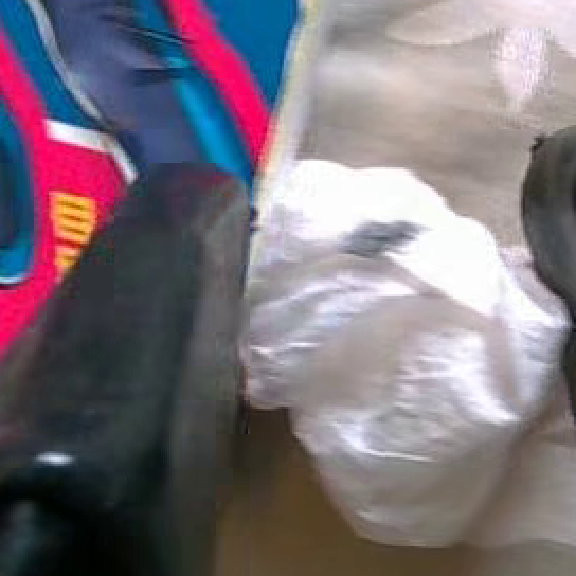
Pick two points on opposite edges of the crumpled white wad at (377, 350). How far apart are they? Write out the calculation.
Actual size ≈ 3.8 cm
Edges: (308, 452), (469, 216)
Apparent size = sqrt((469 - 308)^2 + (452 - 216)^2) = 286 px
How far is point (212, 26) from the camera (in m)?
0.115
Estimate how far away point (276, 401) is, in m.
0.103
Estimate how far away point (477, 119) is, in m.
0.120
